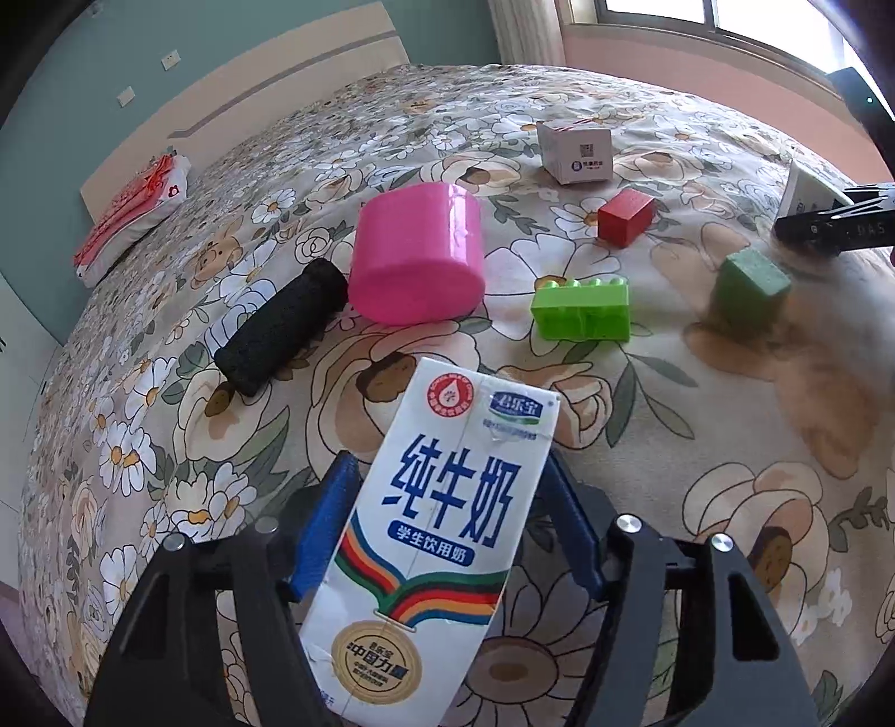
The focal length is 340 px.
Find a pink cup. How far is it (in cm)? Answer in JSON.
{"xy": [417, 260], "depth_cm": 13.7}
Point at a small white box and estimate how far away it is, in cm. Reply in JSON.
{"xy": [576, 147], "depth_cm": 19.7}
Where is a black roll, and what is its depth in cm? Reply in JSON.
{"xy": [283, 325], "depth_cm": 16.5}
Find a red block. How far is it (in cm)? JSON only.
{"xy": [625, 217], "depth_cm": 16.1}
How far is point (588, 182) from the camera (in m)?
0.219
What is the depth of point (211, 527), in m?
0.125
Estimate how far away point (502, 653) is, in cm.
8.1
